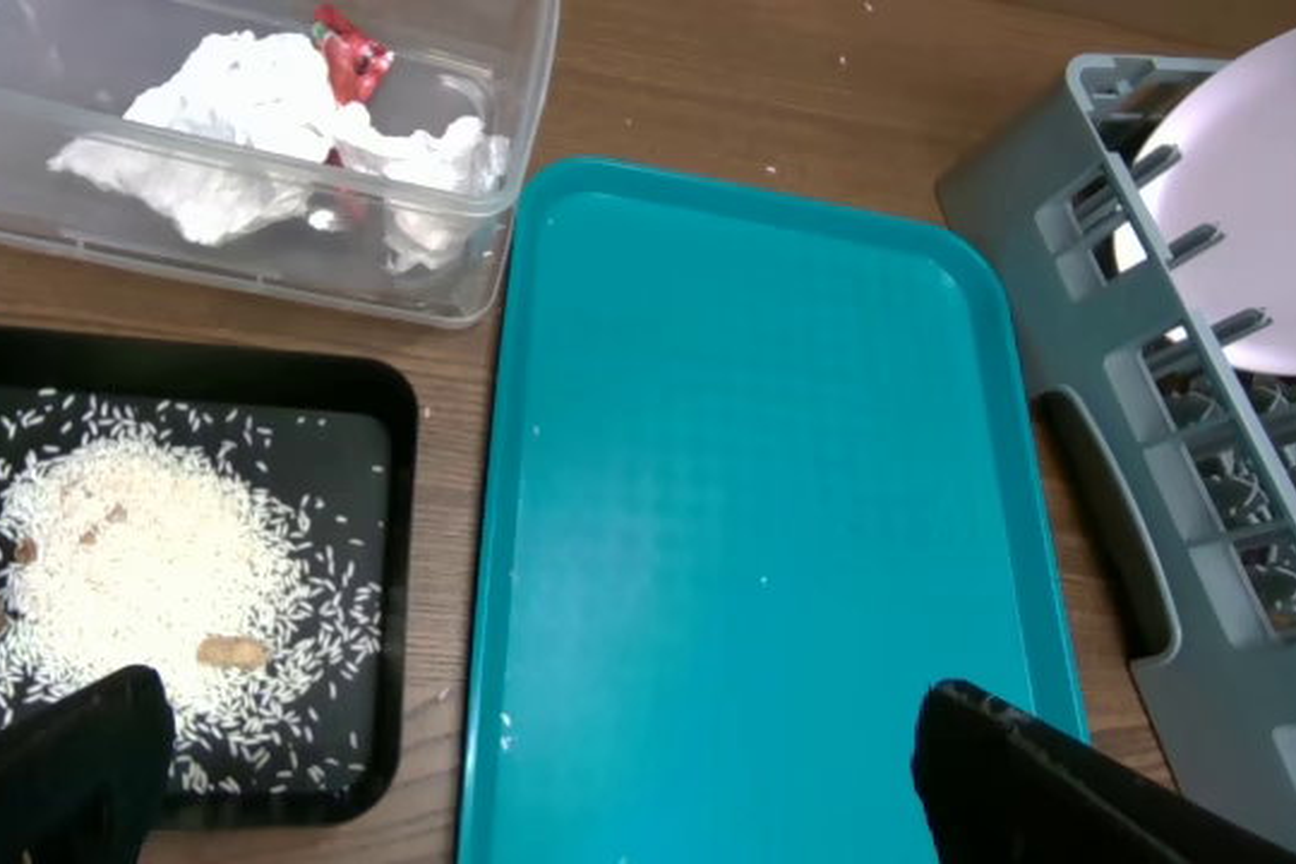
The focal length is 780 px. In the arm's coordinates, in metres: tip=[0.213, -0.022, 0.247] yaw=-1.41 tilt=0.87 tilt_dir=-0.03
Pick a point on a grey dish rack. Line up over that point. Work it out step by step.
Grey dish rack: pixel (1186, 435)
Spot straight below the gripper: (407, 742)
Gap right in the image ≈ 0.368 m
Gap up in the image ≈ 0.144 m
Image right, in the arm's axes = (cos(yaw), sin(yaw)) = (cos(-1.41), sin(-1.41)) = (0.160, -0.987)
Image up, in the arm's axes = (-sin(yaw), cos(yaw)) = (0.987, 0.160)
Move = gap right · image right + gap up · image up = 0.368 · (0.160, -0.987) + 0.144 · (0.987, 0.160) = (0.201, -0.340) m
Target = tip + move = (0.213, -0.022) + (0.201, -0.340) = (0.414, -0.362) m
Length of the move = √(0.201² + (-0.340)²) = 0.395 m
Lined up before the move (within 0.02 m)? 0.395 ≥ 0.02, so no
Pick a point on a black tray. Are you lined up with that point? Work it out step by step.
Black tray: pixel (334, 404)
Spot straight below the gripper: (407, 742)
Gap right in the image ≈ -0.044 m
Gap up in the image ≈ 0.146 m
Image right, in the arm's axes = (cos(yaw), sin(yaw)) = (cos(-1.41), sin(-1.41)) = (0.160, -0.987)
Image up, in the arm's axes = (-sin(yaw), cos(yaw)) = (0.987, 0.160)
Move = gap right · image right + gap up · image up = -0.044 · (0.160, -0.987) + 0.146 · (0.987, 0.160) = (0.137, 0.067) m
Target = tip + move = (0.213, -0.022) + (0.137, 0.067) = (0.350, 0.045) m
Length of the move = √(0.137² + 0.067²) = 0.153 m
Lined up (within 0.02 m)? 0.153 ≥ 0.02, so no
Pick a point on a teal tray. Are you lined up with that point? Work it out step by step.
Teal tray: pixel (766, 548)
Spot straight below the gripper: (407, 742)
Gap right in the image ≈ 0.170 m
Gap up in the image ≈ 0.092 m
Image right, in the arm's axes = (cos(yaw), sin(yaw)) = (cos(-1.41), sin(-1.41)) = (0.160, -0.987)
Image up, in the arm's axes = (-sin(yaw), cos(yaw)) = (0.987, 0.160)
Move = gap right · image right + gap up · image up = 0.170 · (0.160, -0.987) + 0.092 · (0.987, 0.160) = (0.118, -0.153) m
Target = tip + move = (0.213, -0.022) + (0.118, -0.153) = (0.331, -0.175) m
Length of the move = √(0.118² + (-0.153)²) = 0.193 m
Lined up (within 0.02 m)? 0.193 ≥ 0.02, so no
